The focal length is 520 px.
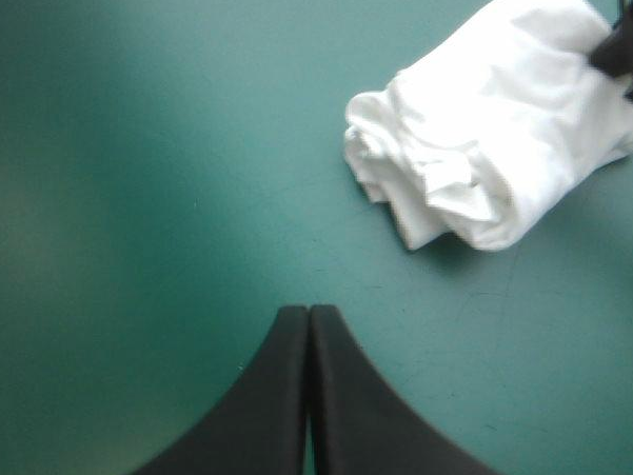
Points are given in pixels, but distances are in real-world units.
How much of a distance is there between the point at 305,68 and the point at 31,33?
0.251 meters

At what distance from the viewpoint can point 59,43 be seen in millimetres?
452

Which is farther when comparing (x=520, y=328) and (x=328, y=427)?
(x=520, y=328)

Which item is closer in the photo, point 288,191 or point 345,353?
point 345,353

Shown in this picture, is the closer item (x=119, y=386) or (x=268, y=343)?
(x=268, y=343)

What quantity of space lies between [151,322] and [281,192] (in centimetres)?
13.9

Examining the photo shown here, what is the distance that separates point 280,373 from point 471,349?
1.025 feet

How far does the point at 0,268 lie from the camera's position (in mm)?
409

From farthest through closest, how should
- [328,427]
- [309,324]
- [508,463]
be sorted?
[508,463] → [309,324] → [328,427]

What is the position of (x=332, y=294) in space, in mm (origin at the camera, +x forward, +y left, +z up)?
(380, -11, -41)

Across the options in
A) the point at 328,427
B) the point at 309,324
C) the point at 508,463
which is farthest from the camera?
the point at 508,463

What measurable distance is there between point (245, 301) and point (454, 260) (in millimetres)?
157

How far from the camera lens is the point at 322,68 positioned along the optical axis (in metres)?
0.429

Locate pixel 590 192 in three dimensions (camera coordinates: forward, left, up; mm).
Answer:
(392, -203, 34)

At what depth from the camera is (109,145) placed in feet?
1.400

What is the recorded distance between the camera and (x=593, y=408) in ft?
1.185

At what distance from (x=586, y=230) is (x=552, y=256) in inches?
1.26

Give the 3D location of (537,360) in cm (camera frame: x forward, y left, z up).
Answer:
(36.9, -15.2, -8.4)

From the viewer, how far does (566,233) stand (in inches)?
15.23

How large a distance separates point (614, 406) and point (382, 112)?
251 mm

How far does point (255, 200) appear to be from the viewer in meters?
0.407

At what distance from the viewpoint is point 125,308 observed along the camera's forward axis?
39.6 cm

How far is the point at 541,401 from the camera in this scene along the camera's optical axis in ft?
1.193
